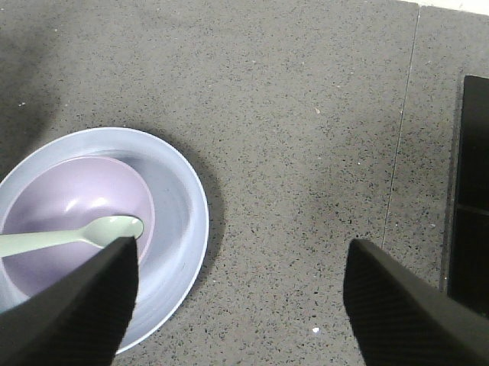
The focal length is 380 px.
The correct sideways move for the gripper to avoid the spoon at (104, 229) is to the right.
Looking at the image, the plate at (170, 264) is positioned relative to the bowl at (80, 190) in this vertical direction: down.
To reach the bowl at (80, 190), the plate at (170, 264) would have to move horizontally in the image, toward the left.
